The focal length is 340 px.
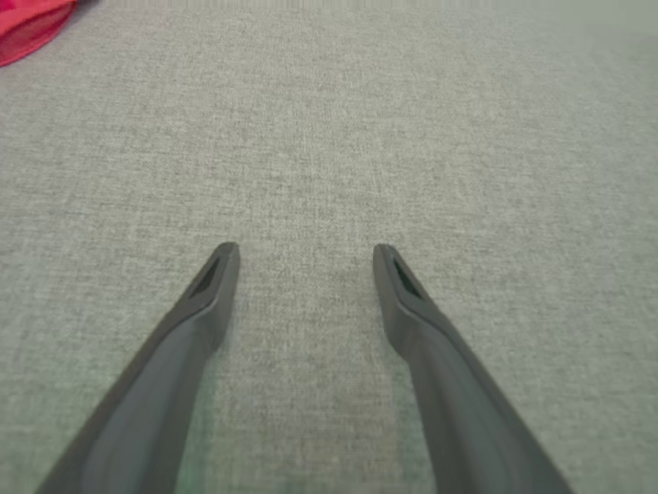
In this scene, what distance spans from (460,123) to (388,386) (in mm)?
121

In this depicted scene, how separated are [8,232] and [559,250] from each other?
7.31 inches

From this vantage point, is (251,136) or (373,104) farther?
(373,104)

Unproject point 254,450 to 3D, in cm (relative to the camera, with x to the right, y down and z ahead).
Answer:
(-1.8, 5.0, 8.1)

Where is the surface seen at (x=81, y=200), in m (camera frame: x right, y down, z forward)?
(-0.082, -0.015, 0.103)

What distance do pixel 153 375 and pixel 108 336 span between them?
3.7cm

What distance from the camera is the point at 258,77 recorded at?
152 millimetres

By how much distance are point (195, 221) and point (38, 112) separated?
87 mm

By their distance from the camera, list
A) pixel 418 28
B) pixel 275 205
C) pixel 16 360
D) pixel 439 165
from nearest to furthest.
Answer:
1. pixel 16 360
2. pixel 275 205
3. pixel 439 165
4. pixel 418 28

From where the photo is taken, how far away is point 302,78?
0.515 feet

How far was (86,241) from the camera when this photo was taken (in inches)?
3.79

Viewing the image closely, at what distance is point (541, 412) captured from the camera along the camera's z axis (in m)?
0.099

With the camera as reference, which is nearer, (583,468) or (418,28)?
(583,468)

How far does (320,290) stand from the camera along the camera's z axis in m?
0.103

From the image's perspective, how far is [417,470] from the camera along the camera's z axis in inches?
3.40

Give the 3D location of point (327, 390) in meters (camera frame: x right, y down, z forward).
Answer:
(0.000, 0.038, 0.090)

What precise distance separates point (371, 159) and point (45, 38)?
17.2 centimetres

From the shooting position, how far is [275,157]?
0.126 m

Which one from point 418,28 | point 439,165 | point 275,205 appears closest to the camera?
point 275,205

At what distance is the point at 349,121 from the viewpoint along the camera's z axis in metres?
0.145

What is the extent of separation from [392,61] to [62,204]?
0.168 metres

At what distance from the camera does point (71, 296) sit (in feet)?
0.288

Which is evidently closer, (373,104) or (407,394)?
(407,394)
